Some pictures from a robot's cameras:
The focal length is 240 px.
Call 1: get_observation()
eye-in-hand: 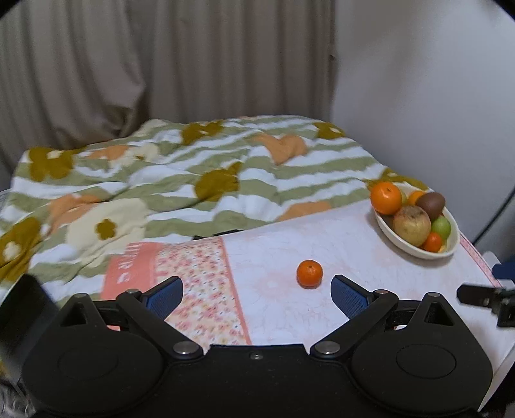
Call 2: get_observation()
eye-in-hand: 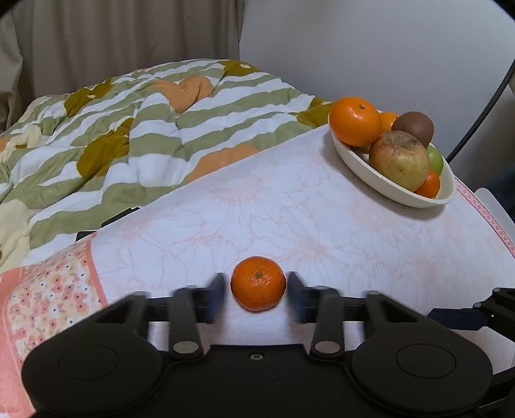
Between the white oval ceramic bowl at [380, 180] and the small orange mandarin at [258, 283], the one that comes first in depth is the small orange mandarin.
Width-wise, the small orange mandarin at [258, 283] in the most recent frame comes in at 3.5 cm.
